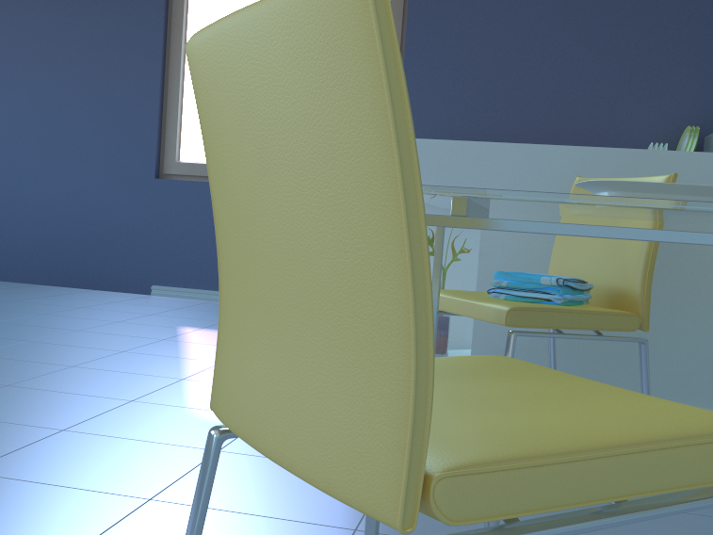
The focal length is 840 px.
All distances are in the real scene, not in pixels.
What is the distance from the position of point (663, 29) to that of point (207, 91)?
13.9 ft

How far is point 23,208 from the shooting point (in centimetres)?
524

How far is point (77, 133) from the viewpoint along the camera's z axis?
5.15m

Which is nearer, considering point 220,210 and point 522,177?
point 220,210

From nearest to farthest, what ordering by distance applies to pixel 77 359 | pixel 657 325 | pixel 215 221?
pixel 215 221 → pixel 657 325 → pixel 77 359

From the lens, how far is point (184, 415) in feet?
7.13

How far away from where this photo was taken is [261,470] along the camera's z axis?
1756 mm

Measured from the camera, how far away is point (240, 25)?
64 cm

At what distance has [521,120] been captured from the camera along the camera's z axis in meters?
4.62

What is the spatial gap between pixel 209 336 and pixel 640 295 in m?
2.10

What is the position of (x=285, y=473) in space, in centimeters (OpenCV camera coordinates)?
(-15, 43, 175)

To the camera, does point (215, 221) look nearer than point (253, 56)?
No

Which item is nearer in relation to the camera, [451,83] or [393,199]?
[393,199]

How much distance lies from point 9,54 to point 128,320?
7.67 ft

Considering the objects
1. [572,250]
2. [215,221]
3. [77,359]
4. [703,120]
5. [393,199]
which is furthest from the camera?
[703,120]

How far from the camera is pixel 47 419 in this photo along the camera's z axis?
2.04 metres

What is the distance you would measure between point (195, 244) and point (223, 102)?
440cm

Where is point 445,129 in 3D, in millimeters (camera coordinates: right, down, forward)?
(501, -773, 4700)

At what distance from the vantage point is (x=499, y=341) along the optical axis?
8.24 ft

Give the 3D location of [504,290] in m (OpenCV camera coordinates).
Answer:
(0.35, 0.05, 1.98)

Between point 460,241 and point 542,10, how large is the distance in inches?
88.2

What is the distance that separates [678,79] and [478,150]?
8.04ft

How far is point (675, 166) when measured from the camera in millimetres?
2392
